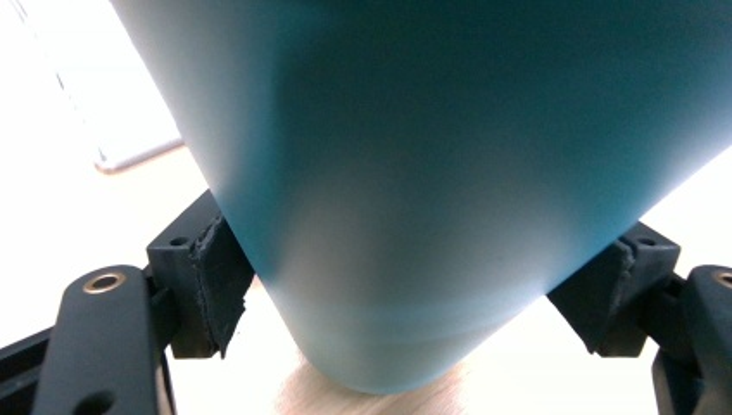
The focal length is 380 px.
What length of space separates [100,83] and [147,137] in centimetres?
6.2

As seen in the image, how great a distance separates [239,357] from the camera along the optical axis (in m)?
0.13

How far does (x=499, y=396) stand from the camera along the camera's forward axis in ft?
0.40

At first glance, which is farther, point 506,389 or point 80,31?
point 80,31

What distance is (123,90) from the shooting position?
206mm

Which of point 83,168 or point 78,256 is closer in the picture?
point 78,256

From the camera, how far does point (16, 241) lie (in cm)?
15.0

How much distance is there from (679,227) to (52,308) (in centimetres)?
26.2

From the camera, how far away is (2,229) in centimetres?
15.3

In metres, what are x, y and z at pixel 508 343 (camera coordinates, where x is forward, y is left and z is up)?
(0.133, -0.051, -0.048)

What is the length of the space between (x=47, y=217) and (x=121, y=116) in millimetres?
62

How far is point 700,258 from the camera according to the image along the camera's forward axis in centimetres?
16.2

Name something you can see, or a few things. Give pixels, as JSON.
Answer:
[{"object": "cup", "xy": [432, 173]}]

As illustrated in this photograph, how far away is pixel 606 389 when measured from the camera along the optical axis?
0.12 m

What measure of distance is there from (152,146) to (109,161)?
0.02m

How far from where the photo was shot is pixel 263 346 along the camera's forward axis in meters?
0.13

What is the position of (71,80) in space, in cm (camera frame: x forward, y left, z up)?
(21.1, 16.7, 7.2)

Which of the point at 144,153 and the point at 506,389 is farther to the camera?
the point at 144,153
